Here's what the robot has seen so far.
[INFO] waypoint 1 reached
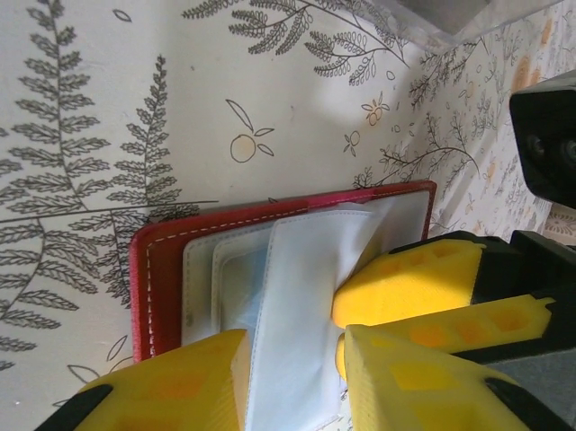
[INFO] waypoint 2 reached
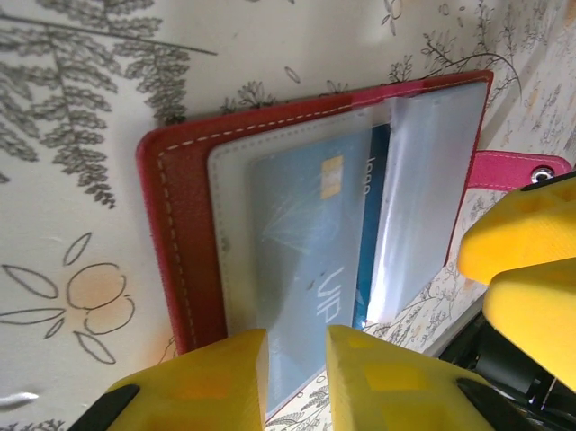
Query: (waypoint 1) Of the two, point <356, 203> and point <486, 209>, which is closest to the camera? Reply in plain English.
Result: Going with point <356, 203>.
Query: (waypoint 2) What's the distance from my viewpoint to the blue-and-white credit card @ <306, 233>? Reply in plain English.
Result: Roughly 9.5 centimeters from the viewpoint.
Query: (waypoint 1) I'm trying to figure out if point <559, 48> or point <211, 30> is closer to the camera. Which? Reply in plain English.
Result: point <211, 30>
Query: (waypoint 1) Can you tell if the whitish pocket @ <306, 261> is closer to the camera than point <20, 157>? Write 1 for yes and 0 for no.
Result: 0
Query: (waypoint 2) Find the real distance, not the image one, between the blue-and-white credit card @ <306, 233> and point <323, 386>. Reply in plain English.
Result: Straight line: 9.9 centimeters.
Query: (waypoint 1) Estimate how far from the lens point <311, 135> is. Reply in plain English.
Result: Looks like 11.5 centimeters.
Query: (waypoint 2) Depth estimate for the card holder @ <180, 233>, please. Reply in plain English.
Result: I'd say 7.0 centimeters.
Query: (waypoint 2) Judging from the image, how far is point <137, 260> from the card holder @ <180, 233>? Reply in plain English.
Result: The distance is about 1.1 centimeters.
